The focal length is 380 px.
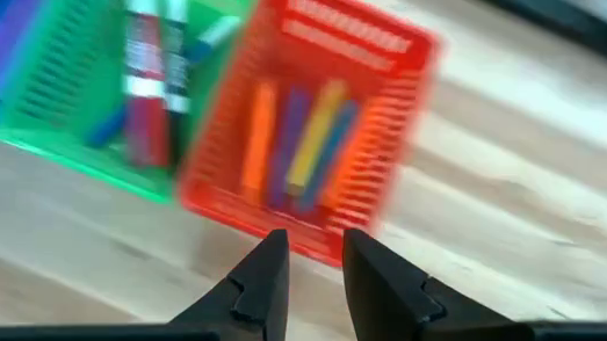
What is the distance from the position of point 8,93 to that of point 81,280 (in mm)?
133

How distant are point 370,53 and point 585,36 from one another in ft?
0.558

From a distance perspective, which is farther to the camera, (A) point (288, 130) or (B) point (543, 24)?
(B) point (543, 24)

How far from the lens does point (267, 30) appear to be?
250mm

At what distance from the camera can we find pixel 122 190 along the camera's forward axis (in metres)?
0.265

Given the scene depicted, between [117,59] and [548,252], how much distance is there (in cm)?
34.9

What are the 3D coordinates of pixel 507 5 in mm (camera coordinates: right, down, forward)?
(155, -126, 298)

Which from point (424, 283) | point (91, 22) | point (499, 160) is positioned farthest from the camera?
point (499, 160)

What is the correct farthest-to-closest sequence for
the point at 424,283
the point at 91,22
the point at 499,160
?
the point at 499,160
the point at 91,22
the point at 424,283

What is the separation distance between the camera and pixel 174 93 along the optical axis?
9.89 inches

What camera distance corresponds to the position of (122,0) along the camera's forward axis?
0.868ft

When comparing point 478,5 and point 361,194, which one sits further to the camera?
point 478,5

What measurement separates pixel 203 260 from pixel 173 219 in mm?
36

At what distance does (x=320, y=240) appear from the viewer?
0.808 feet

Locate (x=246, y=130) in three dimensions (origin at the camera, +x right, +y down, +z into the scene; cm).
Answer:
(-4.1, -2.8, 26.9)

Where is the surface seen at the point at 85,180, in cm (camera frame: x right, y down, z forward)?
(-15.7, 0.7, 26.3)

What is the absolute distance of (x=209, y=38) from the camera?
0.265m

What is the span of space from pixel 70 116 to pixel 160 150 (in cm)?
7.5

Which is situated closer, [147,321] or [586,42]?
[147,321]

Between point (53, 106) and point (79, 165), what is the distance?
62mm

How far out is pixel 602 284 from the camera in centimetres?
29.4

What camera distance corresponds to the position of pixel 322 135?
0.270 m

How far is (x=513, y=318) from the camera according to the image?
28.5cm
